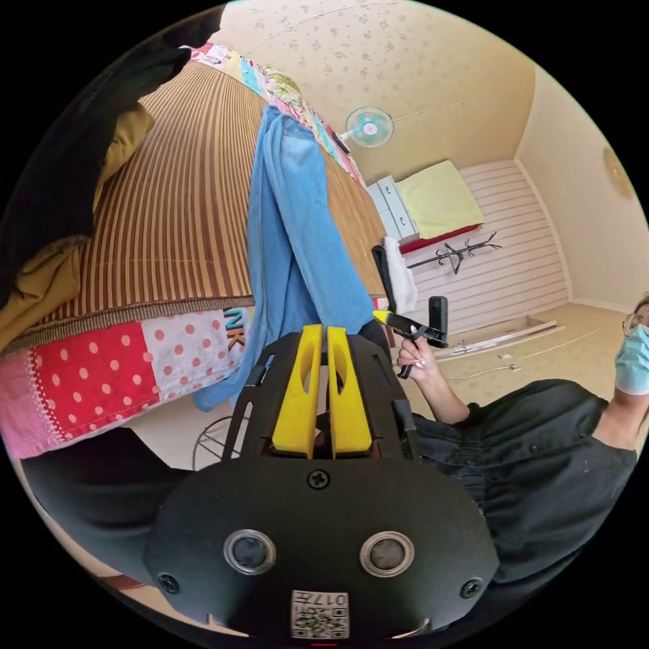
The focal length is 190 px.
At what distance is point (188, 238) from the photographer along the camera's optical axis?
24.3 cm

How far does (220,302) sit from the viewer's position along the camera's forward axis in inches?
11.26

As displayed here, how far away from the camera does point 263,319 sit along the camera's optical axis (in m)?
0.344

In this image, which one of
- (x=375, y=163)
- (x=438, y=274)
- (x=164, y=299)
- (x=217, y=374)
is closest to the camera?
(x=164, y=299)

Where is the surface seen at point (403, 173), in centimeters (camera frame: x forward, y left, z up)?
(259.9, -136.9, 291.4)

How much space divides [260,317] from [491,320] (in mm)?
4292

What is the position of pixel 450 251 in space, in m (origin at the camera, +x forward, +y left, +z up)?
(2.913, -2.264, 1.504)

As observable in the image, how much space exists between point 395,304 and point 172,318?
120.8 cm

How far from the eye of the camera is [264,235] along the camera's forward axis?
0.372 meters

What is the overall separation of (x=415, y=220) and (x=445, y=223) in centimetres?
53.6

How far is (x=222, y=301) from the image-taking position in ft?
0.949

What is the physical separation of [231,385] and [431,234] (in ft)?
11.867

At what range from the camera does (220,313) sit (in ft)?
0.943

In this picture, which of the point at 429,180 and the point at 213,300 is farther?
the point at 429,180

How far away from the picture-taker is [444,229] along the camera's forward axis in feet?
8.664

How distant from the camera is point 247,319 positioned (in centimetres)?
33.6

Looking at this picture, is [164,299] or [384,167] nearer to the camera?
[164,299]

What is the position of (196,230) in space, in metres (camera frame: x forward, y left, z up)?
(0.256, 0.232, 0.177)

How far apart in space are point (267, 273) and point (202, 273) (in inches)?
5.10

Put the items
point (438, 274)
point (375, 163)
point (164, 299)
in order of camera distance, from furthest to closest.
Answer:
point (438, 274) → point (375, 163) → point (164, 299)

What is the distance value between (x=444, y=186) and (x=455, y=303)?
2.242 metres

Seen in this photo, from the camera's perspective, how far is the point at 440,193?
96.72 inches

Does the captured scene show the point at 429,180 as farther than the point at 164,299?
Yes
